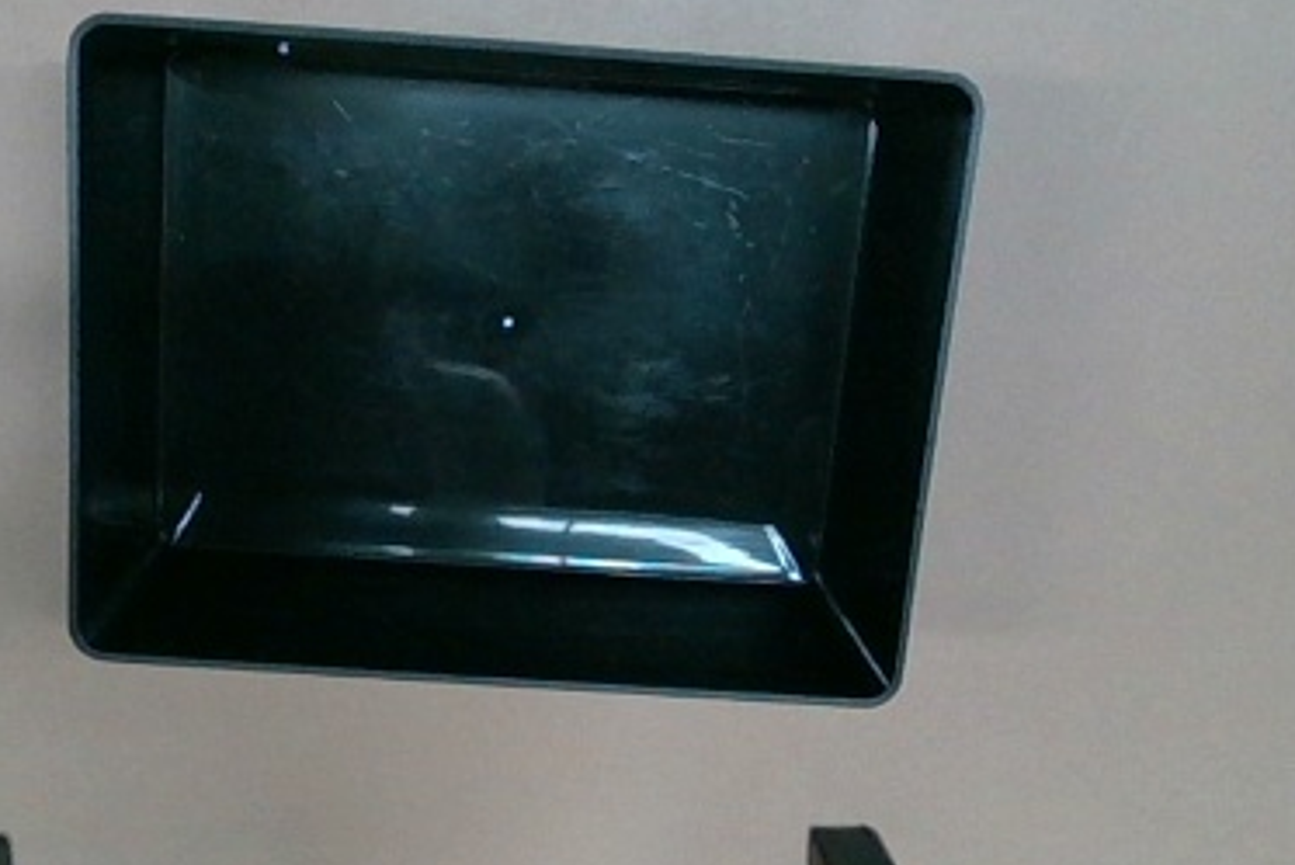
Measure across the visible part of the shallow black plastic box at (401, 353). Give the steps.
True span ~ 32.7 cm
Opposite edges: (73, 334), (936, 386)
Span in pixels = sqrt((936 - 73)**2 + (386 - 334)**2) = 865 px
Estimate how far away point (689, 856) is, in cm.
64.1
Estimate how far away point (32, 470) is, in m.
0.600
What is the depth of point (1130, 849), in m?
0.640
